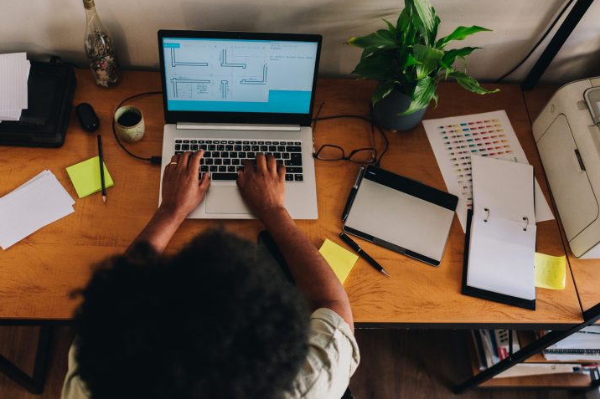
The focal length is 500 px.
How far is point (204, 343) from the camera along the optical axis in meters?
0.64

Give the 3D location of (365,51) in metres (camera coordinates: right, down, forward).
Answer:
(0.16, -0.37, 1.28)

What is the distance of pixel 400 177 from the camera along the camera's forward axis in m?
1.36

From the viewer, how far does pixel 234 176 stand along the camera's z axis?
51.3 inches

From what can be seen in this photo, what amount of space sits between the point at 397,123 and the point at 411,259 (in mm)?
395

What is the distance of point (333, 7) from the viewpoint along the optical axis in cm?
135

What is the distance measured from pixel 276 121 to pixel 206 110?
0.19m

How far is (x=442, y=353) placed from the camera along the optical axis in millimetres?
1969

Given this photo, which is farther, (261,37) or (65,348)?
(65,348)

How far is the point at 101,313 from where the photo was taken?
678mm

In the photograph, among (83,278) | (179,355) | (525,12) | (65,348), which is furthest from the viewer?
(65,348)

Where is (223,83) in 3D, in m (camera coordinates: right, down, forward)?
(-0.20, -0.30, 1.29)

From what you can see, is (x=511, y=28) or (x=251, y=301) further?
(x=511, y=28)

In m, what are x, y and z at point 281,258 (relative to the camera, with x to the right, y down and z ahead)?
(-0.05, 0.14, 1.19)

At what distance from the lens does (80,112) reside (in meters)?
1.33

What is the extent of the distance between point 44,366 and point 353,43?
5.06ft

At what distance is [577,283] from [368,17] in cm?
88

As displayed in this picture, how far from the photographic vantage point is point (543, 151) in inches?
56.5

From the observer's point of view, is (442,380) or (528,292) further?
(442,380)

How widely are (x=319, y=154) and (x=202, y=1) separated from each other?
0.51 meters

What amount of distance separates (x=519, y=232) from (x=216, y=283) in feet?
3.12

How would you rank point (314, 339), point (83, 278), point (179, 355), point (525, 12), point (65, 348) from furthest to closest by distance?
point (65, 348) > point (525, 12) > point (83, 278) > point (314, 339) > point (179, 355)

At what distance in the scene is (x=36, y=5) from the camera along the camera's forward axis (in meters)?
1.28
